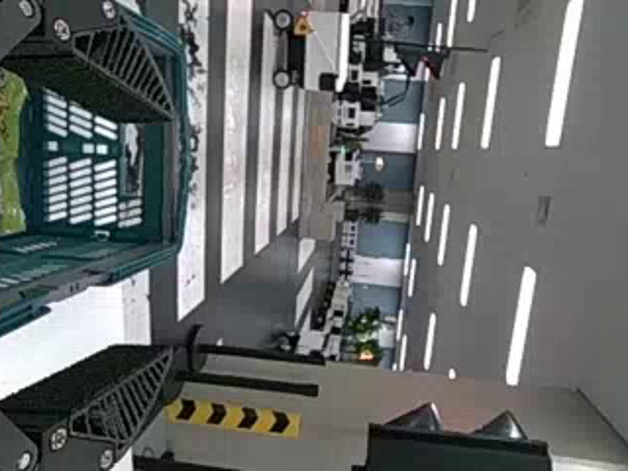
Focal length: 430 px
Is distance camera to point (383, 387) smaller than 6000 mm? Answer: yes
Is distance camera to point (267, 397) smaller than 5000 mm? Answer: yes
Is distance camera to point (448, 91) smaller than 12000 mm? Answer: yes
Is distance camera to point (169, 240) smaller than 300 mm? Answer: no
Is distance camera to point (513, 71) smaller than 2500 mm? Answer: no
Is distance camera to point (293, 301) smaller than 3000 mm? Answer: no
